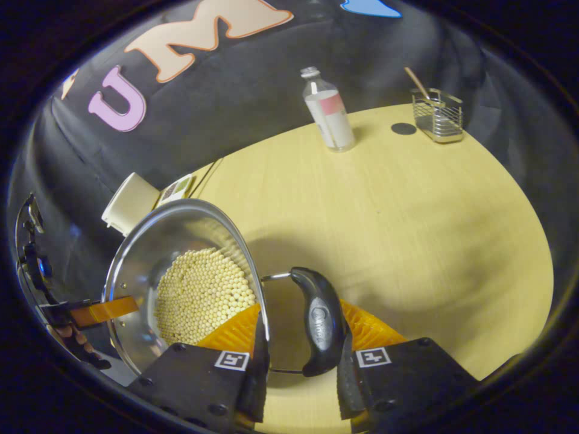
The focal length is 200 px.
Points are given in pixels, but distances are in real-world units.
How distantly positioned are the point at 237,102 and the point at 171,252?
1.443 ft

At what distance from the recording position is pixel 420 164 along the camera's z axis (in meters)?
0.258

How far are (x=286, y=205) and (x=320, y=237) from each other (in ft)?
0.325

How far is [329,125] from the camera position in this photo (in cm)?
30.9

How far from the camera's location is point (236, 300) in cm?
17.9

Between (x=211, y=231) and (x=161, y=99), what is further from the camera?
(x=161, y=99)

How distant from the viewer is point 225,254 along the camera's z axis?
214 millimetres

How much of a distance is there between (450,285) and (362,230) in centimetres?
14.4

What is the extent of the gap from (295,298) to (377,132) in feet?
1.274

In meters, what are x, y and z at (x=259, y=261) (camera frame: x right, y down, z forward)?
(-0.047, 0.078, 0.287)

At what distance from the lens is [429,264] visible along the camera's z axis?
0.579 feet

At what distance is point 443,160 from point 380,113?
24.4 centimetres

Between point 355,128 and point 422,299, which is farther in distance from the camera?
point 355,128

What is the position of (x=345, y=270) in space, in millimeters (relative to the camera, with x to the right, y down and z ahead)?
(68, 75, 223)

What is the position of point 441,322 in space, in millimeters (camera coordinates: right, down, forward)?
(163, 129, 129)

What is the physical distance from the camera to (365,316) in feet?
0.337

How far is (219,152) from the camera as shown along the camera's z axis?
0.567 meters

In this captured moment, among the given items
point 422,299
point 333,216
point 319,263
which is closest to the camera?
point 422,299

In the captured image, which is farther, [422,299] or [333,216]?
[333,216]

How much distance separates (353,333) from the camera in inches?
3.40

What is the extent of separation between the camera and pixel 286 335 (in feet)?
0.633

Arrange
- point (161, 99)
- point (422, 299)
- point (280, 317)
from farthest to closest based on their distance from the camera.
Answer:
point (161, 99), point (280, 317), point (422, 299)

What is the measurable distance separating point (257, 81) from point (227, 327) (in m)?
0.528
